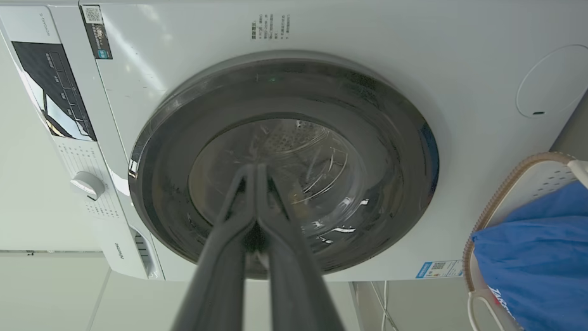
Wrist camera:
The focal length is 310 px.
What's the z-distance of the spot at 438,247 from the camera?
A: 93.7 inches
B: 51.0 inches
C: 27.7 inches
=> C
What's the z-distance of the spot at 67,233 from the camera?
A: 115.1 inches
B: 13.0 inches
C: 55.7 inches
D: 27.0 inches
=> C
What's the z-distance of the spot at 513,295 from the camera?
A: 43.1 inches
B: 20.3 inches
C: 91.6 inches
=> B
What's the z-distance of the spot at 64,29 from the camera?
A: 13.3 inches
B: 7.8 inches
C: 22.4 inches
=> A
